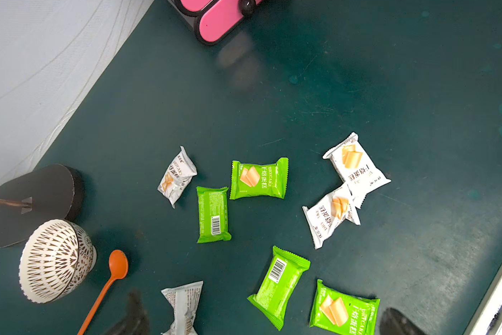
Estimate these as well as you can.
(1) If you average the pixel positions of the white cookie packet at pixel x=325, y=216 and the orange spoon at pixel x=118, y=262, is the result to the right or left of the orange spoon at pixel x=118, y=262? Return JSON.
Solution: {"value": "right"}
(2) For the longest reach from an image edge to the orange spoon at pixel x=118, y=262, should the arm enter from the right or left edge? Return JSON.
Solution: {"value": "right"}
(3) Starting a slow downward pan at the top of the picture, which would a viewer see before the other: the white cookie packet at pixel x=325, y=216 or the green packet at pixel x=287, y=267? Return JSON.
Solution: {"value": "the white cookie packet"}
